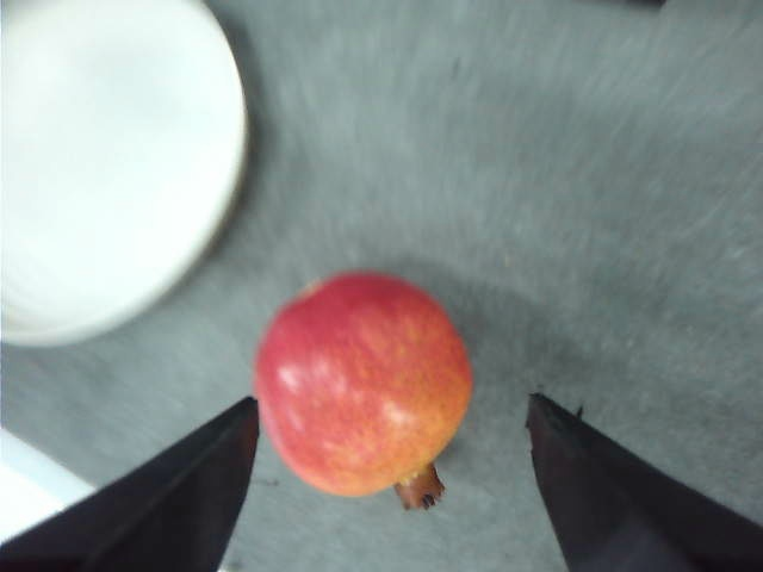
Operator: Tell me the width of the pomegranate at x=364, y=381 in the real world. Round it. Tell me briefly.
Robot: Just about 0.07 m.
Operator: Is the pomegranate at x=364, y=381 farther from the camera than the white plate at x=107, y=156, or is it the other way around? Answer in a sentence.
Robot: I'd go with the white plate.
